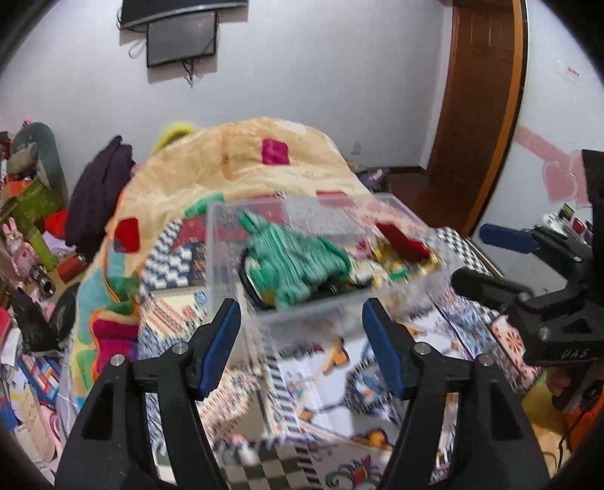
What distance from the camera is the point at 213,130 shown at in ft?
1.987

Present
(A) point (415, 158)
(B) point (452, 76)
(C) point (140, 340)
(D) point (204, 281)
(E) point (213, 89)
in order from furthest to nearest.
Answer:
(A) point (415, 158)
(B) point (452, 76)
(E) point (213, 89)
(D) point (204, 281)
(C) point (140, 340)

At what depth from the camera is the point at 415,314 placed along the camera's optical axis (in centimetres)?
24.4

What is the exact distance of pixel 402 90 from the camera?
146.9 centimetres

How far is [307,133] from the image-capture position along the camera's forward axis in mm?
726

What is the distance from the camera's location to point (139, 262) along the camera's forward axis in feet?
1.377

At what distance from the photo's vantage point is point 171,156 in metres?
0.568

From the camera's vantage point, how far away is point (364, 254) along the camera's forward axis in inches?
9.88

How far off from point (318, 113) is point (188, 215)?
1.311 meters

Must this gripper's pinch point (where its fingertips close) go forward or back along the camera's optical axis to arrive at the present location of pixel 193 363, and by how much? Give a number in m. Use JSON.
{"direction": "back", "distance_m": 0.064}

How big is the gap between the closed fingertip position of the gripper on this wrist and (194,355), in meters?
0.072

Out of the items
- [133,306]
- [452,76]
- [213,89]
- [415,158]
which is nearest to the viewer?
[133,306]

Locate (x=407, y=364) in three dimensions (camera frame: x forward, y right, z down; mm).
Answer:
(66, 36, 42)

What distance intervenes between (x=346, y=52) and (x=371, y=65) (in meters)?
0.232

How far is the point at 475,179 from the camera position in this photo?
148.5 cm

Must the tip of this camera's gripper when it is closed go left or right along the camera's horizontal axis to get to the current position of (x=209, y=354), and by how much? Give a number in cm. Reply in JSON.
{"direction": "left", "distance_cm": 3.3}

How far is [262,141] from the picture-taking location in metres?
0.622

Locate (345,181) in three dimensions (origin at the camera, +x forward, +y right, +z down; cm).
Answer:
(67.4, 12.7, -18.8)

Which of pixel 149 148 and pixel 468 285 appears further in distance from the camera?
pixel 149 148

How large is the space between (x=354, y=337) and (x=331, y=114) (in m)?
1.597

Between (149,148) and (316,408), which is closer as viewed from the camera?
(316,408)

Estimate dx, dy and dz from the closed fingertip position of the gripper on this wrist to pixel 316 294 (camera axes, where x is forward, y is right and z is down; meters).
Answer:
(0.052, 0.011, 0.006)

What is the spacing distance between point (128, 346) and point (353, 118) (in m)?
1.797

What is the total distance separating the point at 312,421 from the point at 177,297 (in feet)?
0.624

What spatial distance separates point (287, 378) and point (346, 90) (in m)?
1.706

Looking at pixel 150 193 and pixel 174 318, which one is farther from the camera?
pixel 150 193

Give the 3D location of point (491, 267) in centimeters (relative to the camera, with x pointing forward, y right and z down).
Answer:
(97.3, 104.9, 13.5)
